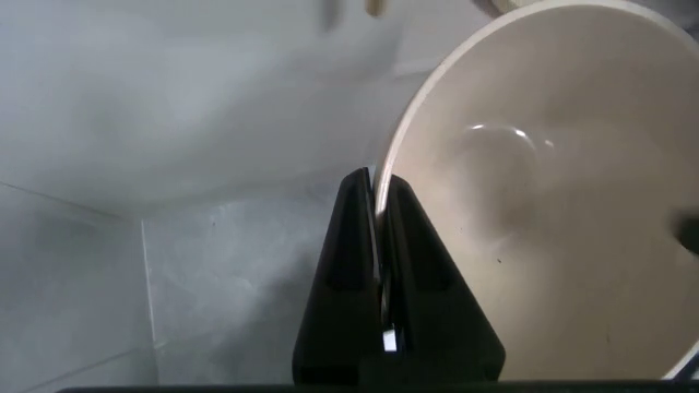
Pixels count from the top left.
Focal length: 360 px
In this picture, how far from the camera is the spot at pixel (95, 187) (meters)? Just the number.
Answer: 0.424
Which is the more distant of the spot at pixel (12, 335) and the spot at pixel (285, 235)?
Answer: spot at pixel (285, 235)
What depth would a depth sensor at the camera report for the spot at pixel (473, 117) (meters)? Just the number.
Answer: 0.151
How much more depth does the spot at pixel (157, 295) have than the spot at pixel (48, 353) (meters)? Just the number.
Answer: 0.267
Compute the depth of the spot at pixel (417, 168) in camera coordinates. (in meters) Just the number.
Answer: 0.151
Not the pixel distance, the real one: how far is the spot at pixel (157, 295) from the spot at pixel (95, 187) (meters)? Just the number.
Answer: 0.337
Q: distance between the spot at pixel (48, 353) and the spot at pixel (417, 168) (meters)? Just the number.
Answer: 0.513
